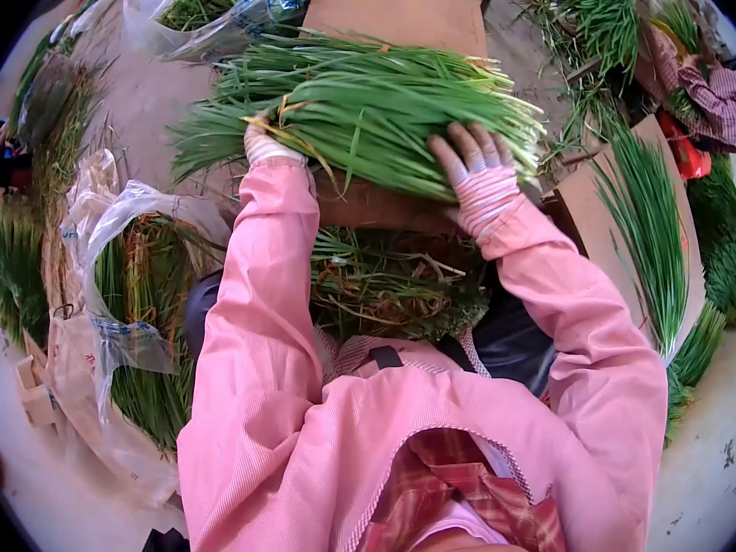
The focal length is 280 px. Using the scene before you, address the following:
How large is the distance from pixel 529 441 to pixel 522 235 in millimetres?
212

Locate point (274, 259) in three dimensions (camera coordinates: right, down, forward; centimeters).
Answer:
(-9.6, -1.7, 27.6)

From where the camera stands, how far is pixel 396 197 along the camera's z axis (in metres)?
0.39

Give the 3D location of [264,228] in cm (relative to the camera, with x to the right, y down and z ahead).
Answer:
(-11.1, -5.1, 28.6)

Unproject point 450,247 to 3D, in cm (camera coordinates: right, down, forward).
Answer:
(16.6, -5.8, 55.4)

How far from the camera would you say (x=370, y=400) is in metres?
0.24

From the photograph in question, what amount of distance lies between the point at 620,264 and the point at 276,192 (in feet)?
1.84

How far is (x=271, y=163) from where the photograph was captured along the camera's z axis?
29.9 cm

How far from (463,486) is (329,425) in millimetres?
105

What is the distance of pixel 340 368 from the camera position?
431mm

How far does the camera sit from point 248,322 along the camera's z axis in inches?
10.53

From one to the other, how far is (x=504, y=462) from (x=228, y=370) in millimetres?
235

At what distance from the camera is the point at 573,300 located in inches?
9.34

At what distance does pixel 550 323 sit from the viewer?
0.29m

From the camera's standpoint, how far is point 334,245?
1.956 ft

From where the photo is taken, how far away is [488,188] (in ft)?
0.98

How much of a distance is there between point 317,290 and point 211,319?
0.35m
